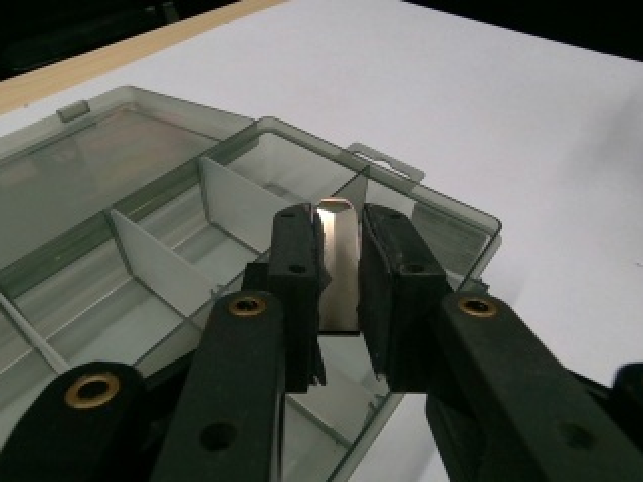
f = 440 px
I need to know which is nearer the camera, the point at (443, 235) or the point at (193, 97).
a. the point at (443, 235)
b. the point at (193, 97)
a
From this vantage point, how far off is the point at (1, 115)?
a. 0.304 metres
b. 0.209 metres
a
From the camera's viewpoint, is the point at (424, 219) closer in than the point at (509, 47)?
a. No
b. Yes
b
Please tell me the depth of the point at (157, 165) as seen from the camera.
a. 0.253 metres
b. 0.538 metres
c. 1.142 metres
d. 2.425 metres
a
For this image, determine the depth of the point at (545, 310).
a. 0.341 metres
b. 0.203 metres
b
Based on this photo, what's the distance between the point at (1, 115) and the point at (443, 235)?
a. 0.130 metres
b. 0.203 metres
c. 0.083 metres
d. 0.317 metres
d
